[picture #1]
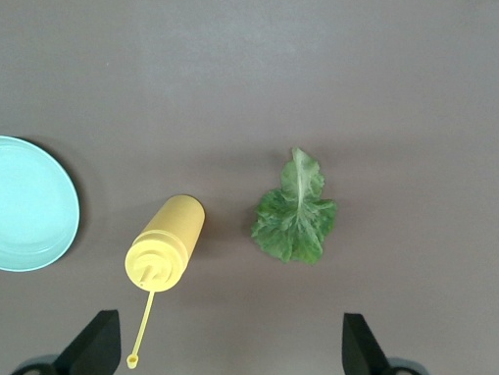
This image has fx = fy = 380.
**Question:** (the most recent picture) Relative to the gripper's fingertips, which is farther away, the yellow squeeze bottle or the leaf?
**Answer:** The leaf.

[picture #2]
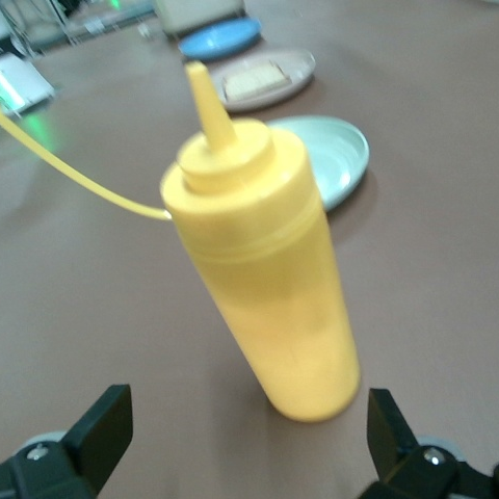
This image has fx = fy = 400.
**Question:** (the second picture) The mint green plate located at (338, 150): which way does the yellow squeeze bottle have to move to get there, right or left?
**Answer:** Right.

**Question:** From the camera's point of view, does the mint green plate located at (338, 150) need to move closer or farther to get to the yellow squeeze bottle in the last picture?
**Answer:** Closer.

